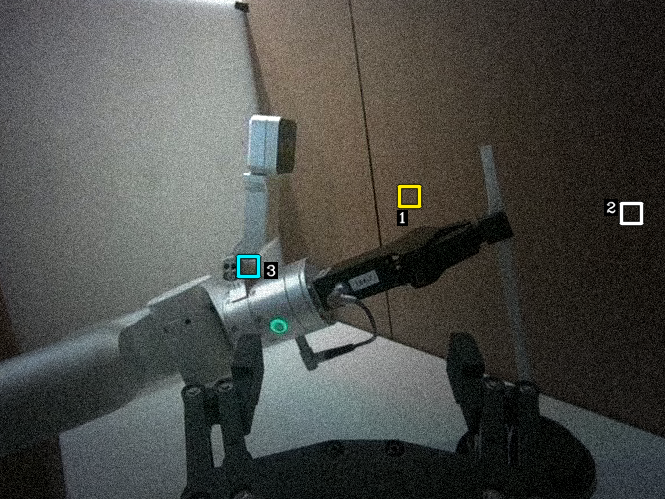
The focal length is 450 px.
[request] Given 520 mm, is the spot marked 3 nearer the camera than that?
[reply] yep
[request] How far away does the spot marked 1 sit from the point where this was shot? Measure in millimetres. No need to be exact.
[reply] Roughly 673 mm.
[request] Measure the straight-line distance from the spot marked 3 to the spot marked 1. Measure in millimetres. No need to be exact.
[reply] It's about 375 mm.
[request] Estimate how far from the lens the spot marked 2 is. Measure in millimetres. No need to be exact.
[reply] 430 mm, roughly.
